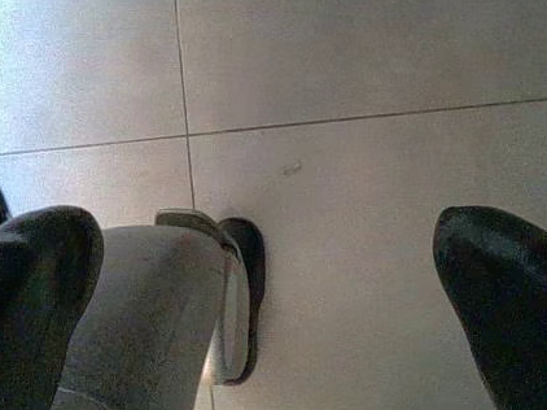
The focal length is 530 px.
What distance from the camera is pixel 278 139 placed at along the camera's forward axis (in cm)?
60.3

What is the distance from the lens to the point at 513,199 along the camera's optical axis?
1.983 ft

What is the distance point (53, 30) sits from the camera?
0.596 meters

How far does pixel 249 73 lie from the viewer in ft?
1.956

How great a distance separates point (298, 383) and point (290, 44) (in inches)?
15.48

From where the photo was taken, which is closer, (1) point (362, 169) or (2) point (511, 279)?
(2) point (511, 279)

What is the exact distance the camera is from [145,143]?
607mm

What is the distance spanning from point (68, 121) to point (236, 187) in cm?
21.5

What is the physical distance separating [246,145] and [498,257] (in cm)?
53.3

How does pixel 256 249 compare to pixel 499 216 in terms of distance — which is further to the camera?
pixel 256 249

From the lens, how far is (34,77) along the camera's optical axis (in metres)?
0.600

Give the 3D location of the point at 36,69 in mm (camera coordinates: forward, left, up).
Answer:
(599, 280, 160)

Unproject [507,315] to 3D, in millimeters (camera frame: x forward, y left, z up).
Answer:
(81, -35, -17)

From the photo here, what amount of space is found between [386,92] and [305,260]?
0.700 feet

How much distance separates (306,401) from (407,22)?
45.3 cm

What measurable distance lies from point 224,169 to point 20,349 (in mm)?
543

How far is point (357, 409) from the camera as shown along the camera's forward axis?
0.626 meters

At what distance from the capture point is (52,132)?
60.7cm

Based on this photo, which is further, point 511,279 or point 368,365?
point 368,365

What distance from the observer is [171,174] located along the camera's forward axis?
610mm

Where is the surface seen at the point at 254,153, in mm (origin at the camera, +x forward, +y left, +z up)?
(605, 22, 59)
